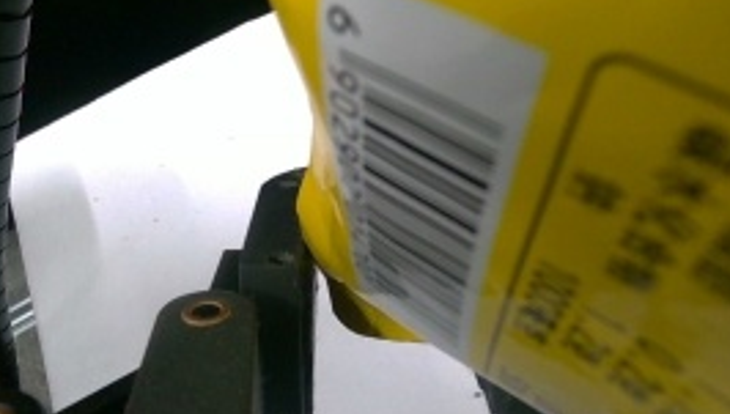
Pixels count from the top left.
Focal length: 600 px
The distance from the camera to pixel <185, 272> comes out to 263 millimetres.
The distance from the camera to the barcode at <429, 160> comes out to 56 millimetres.
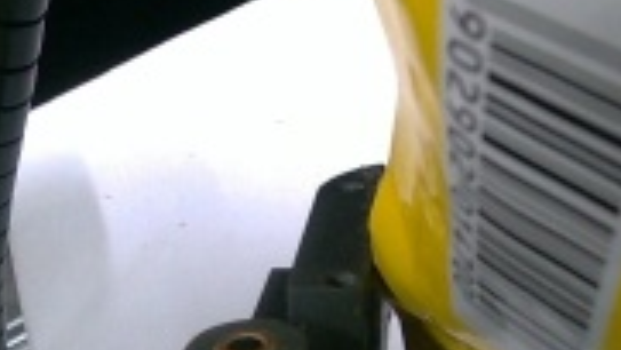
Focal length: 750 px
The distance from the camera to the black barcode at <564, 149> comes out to 52 millimetres.
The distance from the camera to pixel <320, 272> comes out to 91 millimetres.
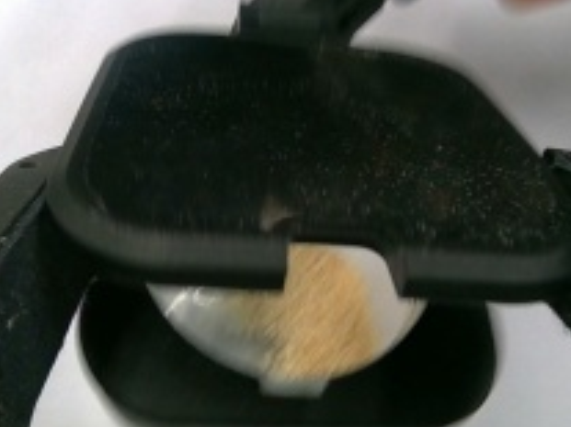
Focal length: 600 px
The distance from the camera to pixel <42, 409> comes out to 168 millimetres.
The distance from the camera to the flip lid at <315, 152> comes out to 89 millimetres.
